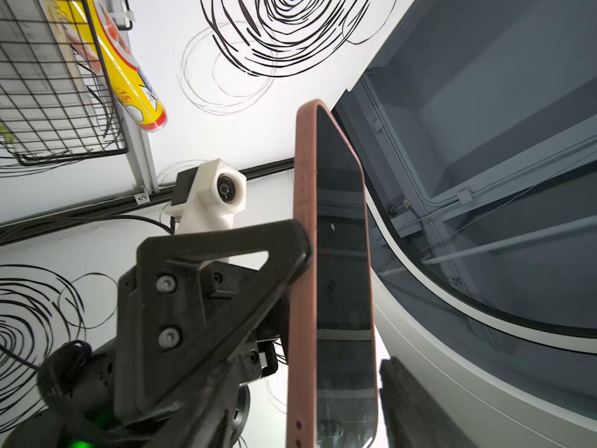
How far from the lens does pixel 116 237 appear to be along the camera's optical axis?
667 millimetres

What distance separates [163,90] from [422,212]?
213.9 centimetres

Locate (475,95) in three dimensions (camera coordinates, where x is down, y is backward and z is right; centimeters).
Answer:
(-91.5, -185.9, 134.6)

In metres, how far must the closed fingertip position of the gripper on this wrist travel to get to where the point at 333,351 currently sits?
0.012

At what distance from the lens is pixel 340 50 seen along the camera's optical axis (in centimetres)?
53.7

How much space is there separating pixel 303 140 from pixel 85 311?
2.386ft

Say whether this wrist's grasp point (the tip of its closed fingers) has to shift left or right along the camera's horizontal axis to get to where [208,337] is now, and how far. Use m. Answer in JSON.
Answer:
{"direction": "left", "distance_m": 0.041}

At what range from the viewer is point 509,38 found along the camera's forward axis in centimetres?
159.5

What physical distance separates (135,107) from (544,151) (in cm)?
199.5

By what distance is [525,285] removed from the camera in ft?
6.150

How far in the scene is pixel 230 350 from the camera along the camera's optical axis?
0.350 feet

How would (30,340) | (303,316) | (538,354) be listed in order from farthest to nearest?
1. (538,354)
2. (30,340)
3. (303,316)

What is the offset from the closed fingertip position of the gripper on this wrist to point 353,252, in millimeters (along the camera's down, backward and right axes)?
(-38, -29, 24)

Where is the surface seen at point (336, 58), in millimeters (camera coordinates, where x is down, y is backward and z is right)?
(-343, -554, 85)

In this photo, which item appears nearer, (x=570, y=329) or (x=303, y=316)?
(x=303, y=316)

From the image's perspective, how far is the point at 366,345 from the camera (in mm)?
114

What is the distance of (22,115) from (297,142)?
22.2 centimetres

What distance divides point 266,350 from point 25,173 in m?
0.603

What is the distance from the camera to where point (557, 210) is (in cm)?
157.6

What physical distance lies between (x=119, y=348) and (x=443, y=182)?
98.93 inches

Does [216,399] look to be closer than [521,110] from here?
Yes

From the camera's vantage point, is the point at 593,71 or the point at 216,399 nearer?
the point at 216,399

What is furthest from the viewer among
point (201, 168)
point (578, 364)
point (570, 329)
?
point (578, 364)

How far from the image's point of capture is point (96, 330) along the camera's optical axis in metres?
0.595

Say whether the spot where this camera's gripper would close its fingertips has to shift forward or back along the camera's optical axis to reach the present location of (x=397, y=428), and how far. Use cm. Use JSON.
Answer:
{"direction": "back", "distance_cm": 1.8}

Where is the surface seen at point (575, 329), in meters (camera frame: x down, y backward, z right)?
(0.504, -1.217, 1.412)

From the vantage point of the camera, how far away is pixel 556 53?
144.8 centimetres
